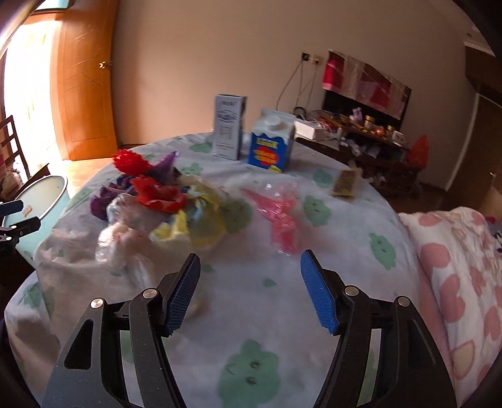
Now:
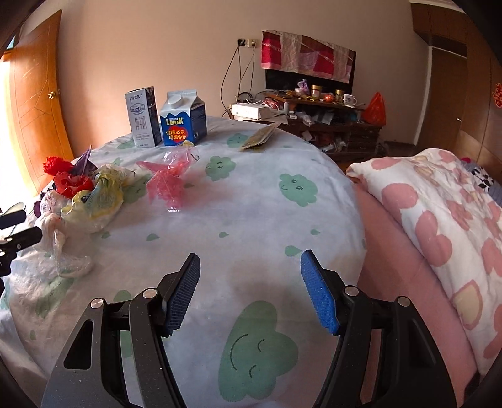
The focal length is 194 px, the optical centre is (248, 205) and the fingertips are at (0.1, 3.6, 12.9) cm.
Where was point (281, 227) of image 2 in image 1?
[376, 288]
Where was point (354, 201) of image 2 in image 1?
[417, 268]
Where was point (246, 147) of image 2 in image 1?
[338, 193]
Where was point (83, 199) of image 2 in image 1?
[188, 225]
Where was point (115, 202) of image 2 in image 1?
[216, 230]
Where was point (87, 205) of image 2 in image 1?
[190, 233]
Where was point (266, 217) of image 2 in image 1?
[364, 277]
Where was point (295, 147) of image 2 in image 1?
[374, 202]
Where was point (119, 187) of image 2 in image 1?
[220, 213]
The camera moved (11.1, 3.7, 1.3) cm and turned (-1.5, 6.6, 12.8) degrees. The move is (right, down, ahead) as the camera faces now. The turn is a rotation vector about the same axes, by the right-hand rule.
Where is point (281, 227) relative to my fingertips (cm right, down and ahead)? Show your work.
In image 1: (376, 288)
Lens distortion: too large to triangulate
Depth ≈ 17.7 cm
Right of the camera = (x - centre x) × depth / focal length = (281 - 248) × 17.7 / 194 = 3.0 cm
Down from the camera = (y - centre y) × depth / focal length = (227 - 205) × 17.7 / 194 = 2.0 cm
Offset = (right, down, depth) - fingertips = (3.0, 2.0, 17.7) - (0.1, 3.6, 12.9) = (2.9, -1.6, 4.8) cm
Would the fingertips close on that exact spot? no
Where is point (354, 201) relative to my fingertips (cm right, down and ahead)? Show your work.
In image 1: (417, 268)
Lens distortion: too large to triangulate
Depth ≈ 20.5 cm
Right of the camera ≈ 12.5 cm
Down from the camera ≈ -0.5 cm
Offset = (right, down, depth) - fingertips = (12.5, -0.5, 20.5) - (0.1, 3.6, 12.9) = (12.4, -4.1, 7.6) cm
Would the fingertips close on that exact spot? no
